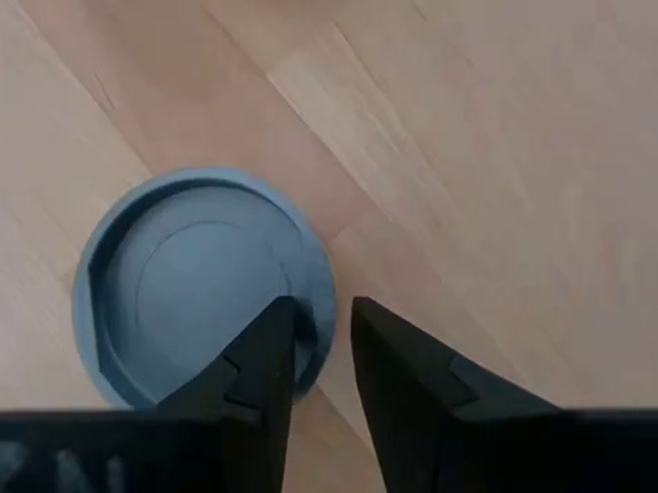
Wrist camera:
Prompt: is pixel <340, 237> closer than 0.3 m to the camera
Write 1 for yes and 0 for no.
Response: 1

Prompt: Could you tell me how far apart pixel <372, 422> and pixel <15, 317> really are? No need to be exact.
Response: about 0.12 m

Prompt: Along the viewing direction, how far away is pixel <362, 110>? No need to be exact.
Response: about 0.14 m

